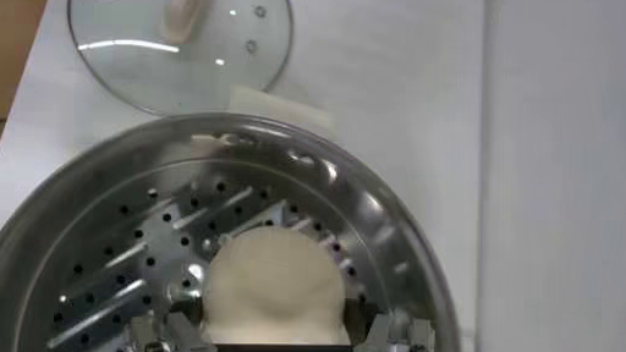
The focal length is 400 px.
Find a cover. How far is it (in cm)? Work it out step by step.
Pixel: (226, 40)
Edge pixels: (78, 50), (290, 50)
Size in pixels = 290 - 78 = 212 px
Real size ≈ 25.1 cm
Distance from the camera = focal length × real size / size in pixels = 400 × 25.1 / 212 = 47.4 cm
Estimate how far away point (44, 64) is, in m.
0.446
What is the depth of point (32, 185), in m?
0.418
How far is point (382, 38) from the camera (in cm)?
52.6
